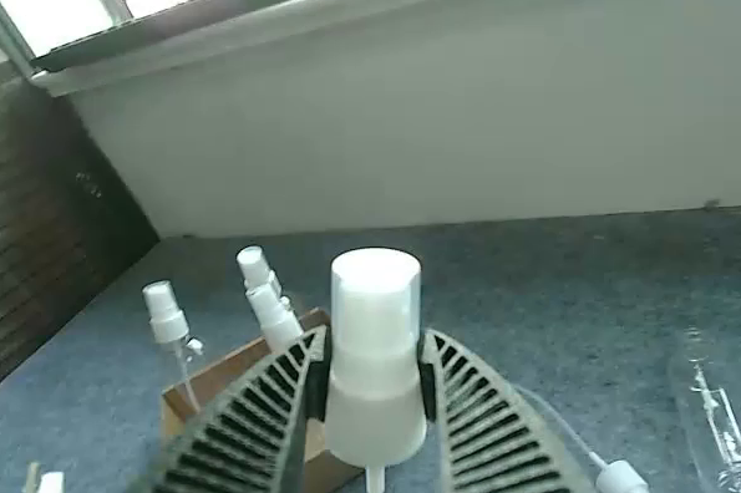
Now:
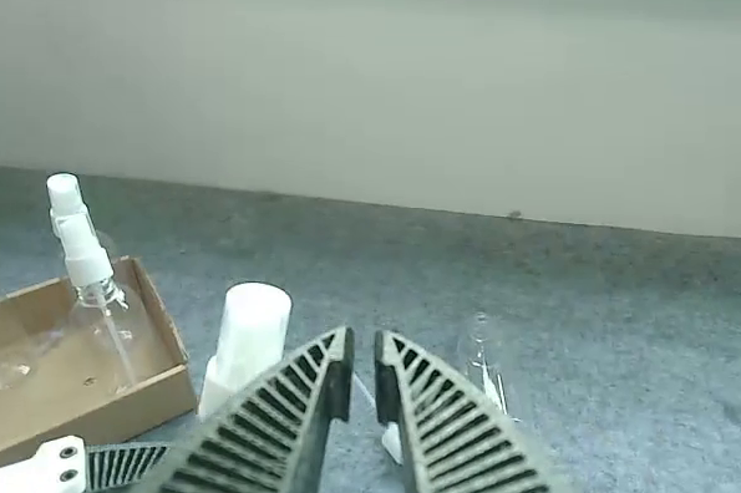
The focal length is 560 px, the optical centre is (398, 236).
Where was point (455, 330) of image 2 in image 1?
[662, 350]
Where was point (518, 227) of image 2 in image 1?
[719, 217]
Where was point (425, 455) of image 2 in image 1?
on the gripper
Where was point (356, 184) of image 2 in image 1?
[523, 200]
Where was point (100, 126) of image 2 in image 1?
[281, 189]
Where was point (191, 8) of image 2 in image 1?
[338, 65]
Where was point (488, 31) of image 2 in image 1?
[645, 7]
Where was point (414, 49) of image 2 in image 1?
[561, 48]
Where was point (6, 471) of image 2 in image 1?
out of view
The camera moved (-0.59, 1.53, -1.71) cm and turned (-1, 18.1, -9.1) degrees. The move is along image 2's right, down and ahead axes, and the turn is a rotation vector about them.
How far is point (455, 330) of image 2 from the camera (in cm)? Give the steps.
Match in image 1: (662, 350)
Lens distortion: small
Without the rotation = (662, 350) rotated by (1, -18.1, 9.1) degrees = (450, 354)
Shift in y = 354 - 330 = 24 px
Pixels from centre = 354 - 236 = 118 px
Depth = (focal length * move down - pixels from centre * move ahead) / shift = (560 * 1.53 - 118 * (-1.71)) / 24 = (856.8 - (-201.78)) / 24 = 1058.58 / 24 = 44.1 cm
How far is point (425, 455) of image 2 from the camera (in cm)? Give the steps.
Match in image 1: it moves with the camera, so can't triangulate
Depth by eye: about 9.0 cm
